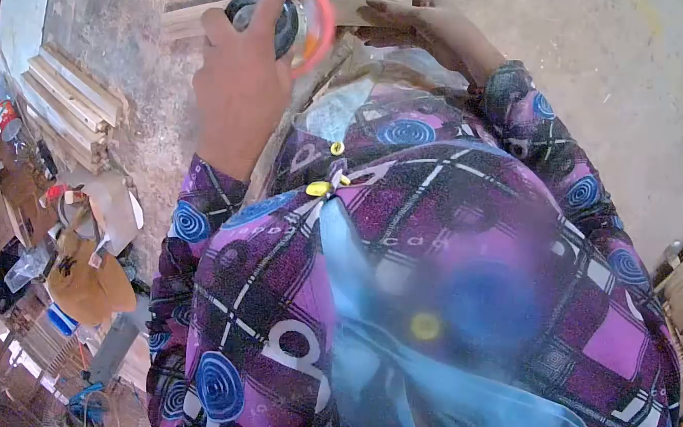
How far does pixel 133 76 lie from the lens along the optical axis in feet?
1.279

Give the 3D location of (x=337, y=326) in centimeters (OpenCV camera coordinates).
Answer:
(-0.2, 5.0, 13.4)

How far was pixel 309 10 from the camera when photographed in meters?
0.266

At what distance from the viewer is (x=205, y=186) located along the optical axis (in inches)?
9.40

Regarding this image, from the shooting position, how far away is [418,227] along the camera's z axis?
0.143 meters

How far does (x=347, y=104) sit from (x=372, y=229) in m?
0.179

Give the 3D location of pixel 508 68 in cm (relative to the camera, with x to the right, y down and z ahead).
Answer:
(14.9, -12.9, 23.1)

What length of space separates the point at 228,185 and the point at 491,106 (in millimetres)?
245

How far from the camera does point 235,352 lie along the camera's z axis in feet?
0.484

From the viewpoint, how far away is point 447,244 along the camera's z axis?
0.136 metres

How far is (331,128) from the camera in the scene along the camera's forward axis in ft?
0.894

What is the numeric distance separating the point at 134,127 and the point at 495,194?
21.58 inches

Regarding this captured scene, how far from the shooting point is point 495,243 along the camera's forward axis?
0.431 feet

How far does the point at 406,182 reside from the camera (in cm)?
15.8

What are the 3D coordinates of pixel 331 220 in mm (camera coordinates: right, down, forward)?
(-5, 3, 160)
